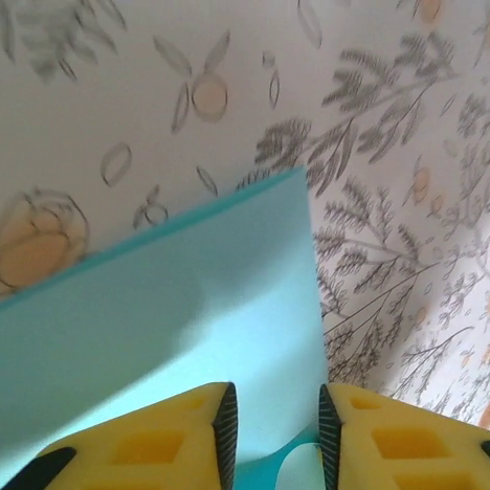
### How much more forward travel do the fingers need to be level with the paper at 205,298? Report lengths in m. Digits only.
0.02

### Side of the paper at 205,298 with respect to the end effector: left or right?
left

